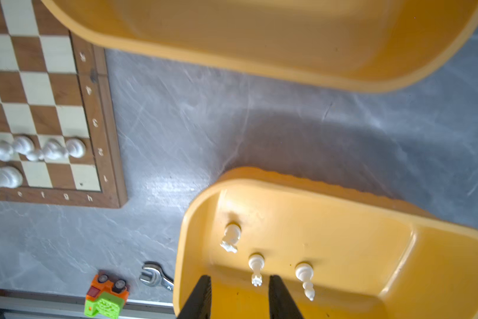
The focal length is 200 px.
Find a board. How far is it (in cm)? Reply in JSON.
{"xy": [36, 86], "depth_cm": 17.3}
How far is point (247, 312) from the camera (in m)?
0.218
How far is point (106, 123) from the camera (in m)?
0.182
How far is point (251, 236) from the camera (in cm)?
22.1
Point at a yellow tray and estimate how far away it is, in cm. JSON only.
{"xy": [370, 46], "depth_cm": 15.7}
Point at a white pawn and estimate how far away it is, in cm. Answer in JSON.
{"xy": [303, 270], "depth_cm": 22.1}
